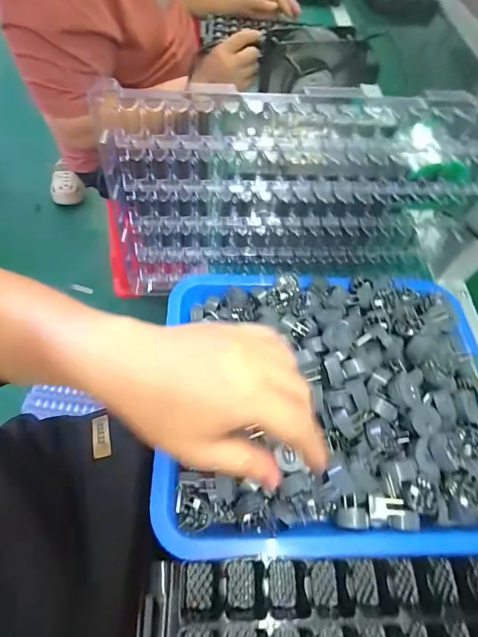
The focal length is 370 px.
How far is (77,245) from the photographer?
1.596m

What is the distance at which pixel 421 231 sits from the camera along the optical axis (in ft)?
1.341

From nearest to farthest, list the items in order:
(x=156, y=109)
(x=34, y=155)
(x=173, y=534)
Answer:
(x=156, y=109), (x=173, y=534), (x=34, y=155)

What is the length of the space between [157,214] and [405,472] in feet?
1.045

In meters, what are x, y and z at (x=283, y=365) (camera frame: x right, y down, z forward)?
(0.029, 0.030, 0.250)

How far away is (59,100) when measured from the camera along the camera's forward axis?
1.689ft

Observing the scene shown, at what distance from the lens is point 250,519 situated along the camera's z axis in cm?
32.6

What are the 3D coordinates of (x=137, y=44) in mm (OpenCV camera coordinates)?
(-150, -404, 499)

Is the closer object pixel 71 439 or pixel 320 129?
pixel 320 129

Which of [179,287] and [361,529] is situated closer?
[361,529]

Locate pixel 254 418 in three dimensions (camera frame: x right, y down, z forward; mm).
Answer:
(8, 56, 222)

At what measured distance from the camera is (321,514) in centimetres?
34.3

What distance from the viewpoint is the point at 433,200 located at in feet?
1.245

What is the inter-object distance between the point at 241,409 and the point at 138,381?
2.58 inches

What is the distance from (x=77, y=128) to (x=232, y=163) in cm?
36.8

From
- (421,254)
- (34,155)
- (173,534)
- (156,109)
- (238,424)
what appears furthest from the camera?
(34,155)

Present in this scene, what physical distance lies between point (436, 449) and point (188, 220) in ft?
0.994

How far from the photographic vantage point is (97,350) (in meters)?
0.258

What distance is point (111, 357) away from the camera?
0.249m

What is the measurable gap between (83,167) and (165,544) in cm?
75.0

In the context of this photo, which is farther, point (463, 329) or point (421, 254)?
point (421, 254)

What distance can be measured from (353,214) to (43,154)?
2.040m

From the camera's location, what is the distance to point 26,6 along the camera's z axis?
413mm
